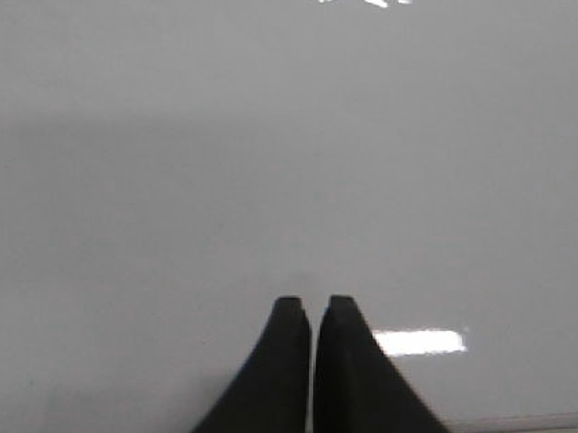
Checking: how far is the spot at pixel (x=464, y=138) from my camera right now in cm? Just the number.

14.8

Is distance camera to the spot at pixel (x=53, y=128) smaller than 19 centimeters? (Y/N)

Y

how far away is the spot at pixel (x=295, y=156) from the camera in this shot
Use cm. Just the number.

14.9

